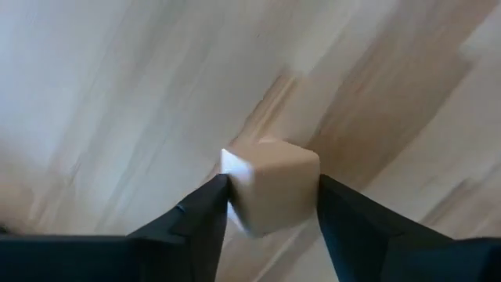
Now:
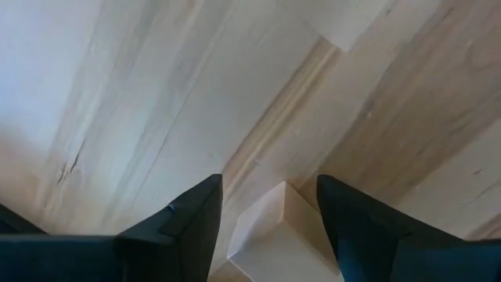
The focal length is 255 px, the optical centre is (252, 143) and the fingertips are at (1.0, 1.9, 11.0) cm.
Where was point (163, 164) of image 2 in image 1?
[157, 171]
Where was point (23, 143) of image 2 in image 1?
[22, 161]
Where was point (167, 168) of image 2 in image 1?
[160, 175]
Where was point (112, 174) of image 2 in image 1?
[106, 185]
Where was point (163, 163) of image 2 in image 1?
[156, 170]
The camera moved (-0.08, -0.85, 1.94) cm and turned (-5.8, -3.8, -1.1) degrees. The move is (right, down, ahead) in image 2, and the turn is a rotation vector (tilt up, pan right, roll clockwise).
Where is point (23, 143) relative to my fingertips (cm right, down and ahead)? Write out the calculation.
Same point in image 1: (22, 161)
Lens distortion: small
With the camera's turn undone = (22, 161) rotated by (5.8, 3.8, 1.1) degrees = (51, 131)
Shift in x = 51 - 23 = 28 px
Pixels from centre = 51 - 252 = -201 px
Depth = (focal length * move right - pixels from centre * move ahead) / shift = (255 * (-0.08) - (-201) * 1.94) / 28 = (-20.4 - (-389.94)) / 28 = 369.54 / 28 = 13.2 cm
Right of the camera: about -12.1 cm
Down from the camera: about 0.0 cm
From the fingertips = (right, down, depth) - fingertips = (-12.1, 0.0, 13.2) - (1.0, 1.9, 11.0) = (-13.1, -1.9, 2.2) cm
Is that point where the fingertips would close? no
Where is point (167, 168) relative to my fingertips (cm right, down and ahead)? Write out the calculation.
Same point in image 1: (160, 175)
Lens distortion: small
With the camera's turn undone = (160, 175) rotated by (5.8, 3.8, 1.1) degrees = (179, 147)
Shift in y = 147 - 168 = -21 px
Pixels from centre = 147 - 143 = 4 px
Depth = (focal length * move down - pixels from centre * move ahead) / shift = (255 * (-0.85) - 4 * 1.94) / (-21) = (-216.75 - 7.76) / (-21) = -224.51 / (-21) = 10.7 cm
Right of the camera = (x - centre x) * depth / focal length = (167 - 252) * 10.7 / 255 = -3.6 cm
Down from the camera = (y - centre y) * depth / focal length = (168 - 143) * 10.7 / 255 = 1.0 cm
From the fingertips = (right, down, depth) - fingertips = (-3.6, 1.0, 10.7) - (1.0, 1.9, 11.0) = (-4.6, -0.9, -0.3) cm
Is that point where the fingertips would close? maybe
